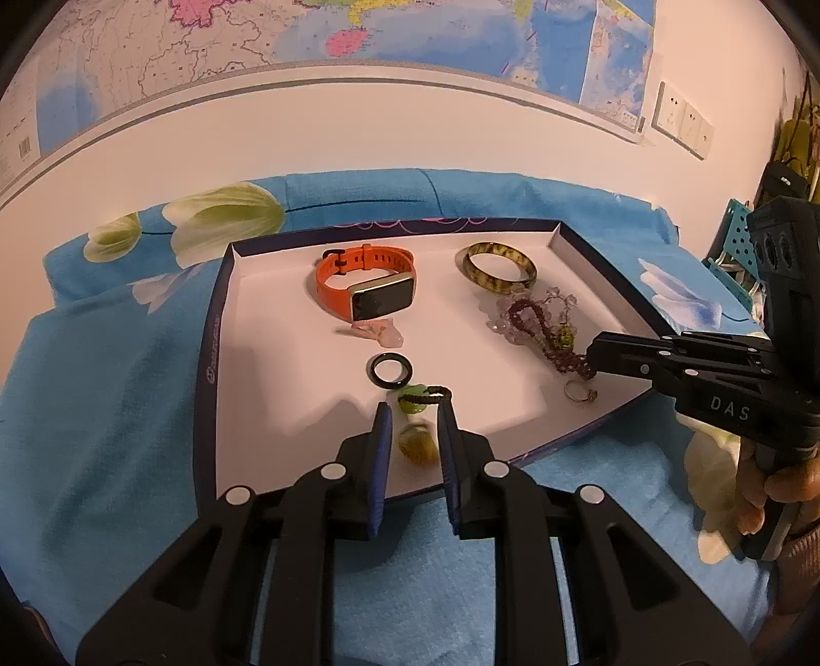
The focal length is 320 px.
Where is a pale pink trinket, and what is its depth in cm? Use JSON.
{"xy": [376, 330], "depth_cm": 18.0}
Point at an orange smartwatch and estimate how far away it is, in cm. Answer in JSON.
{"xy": [367, 285], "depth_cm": 17.6}
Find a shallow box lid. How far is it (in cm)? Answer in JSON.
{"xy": [218, 328], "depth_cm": 15.1}
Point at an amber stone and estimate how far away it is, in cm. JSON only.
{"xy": [416, 443], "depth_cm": 13.5}
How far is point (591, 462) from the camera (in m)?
0.138
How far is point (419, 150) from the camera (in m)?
0.281
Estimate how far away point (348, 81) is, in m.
0.211
